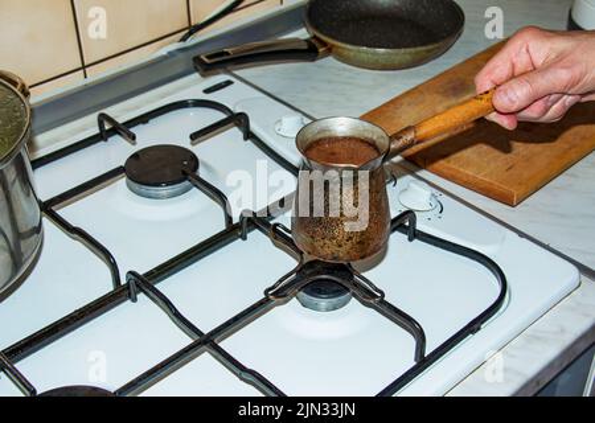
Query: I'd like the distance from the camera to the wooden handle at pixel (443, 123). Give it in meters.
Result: 1.092m.
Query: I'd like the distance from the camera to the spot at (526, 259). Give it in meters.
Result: 1.158m.
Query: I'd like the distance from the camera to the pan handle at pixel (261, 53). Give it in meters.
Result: 1.388m.
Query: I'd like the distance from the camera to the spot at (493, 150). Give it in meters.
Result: 1.283m.
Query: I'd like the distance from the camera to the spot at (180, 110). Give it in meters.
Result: 1.348m.
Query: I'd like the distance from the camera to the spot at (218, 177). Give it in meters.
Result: 1.258m.
